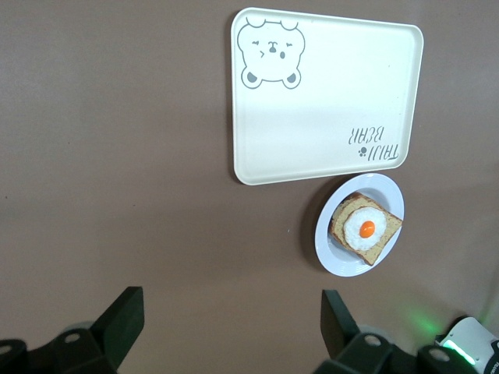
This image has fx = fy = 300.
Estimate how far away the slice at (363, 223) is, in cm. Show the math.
True span ≈ 10.7 cm
Edges: (346, 248), (378, 204)
Span in pixels = √((378 - 346)² + (248 - 204)²) = 54 px
Depth = focal length × true span / span in pixels = 300 × 10.7 / 54 = 59.4 cm
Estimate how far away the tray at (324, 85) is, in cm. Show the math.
True span ≈ 26.7 cm
Edges: (327, 16), (327, 175)
Span in pixels = 175 - 16 = 159 px
Depth = focal length × true span / span in pixels = 300 × 26.7 / 159 = 50.4 cm
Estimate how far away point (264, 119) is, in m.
0.493
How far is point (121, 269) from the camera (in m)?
0.475
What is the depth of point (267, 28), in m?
0.454
